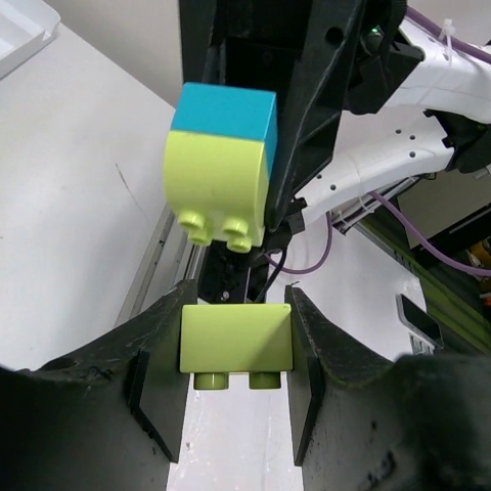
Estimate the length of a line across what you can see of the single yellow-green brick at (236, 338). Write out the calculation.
Actual size ≈ 1.9 cm
Edges: (236, 305), (236, 372)
Apparent size = 372 - 305 = 67 px
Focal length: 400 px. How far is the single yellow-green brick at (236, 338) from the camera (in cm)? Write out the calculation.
Depth = focal length * actual size / apparent size = 400 * 1.9 / 67 = 11.3 cm
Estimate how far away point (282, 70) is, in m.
0.20
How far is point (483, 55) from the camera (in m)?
0.37
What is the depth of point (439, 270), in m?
3.82
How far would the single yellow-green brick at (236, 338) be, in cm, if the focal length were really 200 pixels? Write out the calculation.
Depth = focal length * actual size / apparent size = 200 * 1.9 / 67 = 5.7 cm
